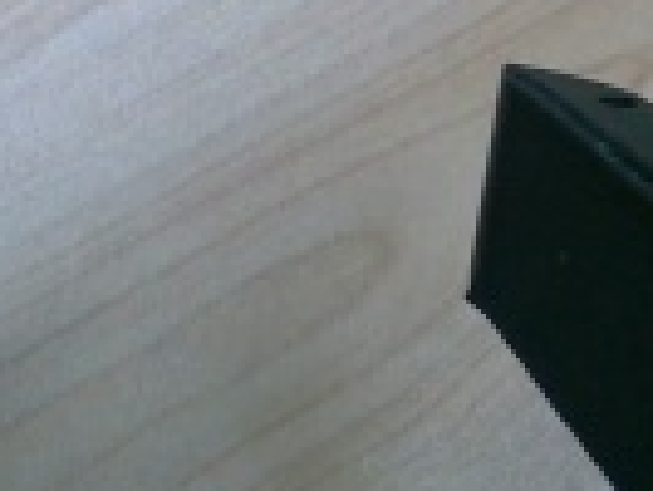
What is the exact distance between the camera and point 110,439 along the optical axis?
11.9 centimetres

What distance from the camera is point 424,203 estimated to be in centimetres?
14.1

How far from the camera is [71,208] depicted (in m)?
0.129

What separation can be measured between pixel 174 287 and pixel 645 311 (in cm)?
5.9

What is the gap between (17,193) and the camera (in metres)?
0.128

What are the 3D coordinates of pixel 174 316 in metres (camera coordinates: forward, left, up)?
(0.127, 0.018, -0.008)

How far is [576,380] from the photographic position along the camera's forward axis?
0.311 ft

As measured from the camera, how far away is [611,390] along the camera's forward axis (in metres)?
0.091

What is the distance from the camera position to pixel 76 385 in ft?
0.396

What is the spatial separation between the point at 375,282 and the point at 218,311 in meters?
0.020

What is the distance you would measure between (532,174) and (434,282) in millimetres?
41

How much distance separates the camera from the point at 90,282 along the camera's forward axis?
126mm

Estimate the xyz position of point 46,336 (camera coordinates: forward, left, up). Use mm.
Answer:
(122, 32, -11)

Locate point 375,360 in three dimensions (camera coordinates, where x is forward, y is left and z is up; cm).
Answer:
(13.1, -0.5, -1.3)

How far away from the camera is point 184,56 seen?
0.467 ft

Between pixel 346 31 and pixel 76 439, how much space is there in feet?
0.221

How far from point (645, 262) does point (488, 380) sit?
0.050m
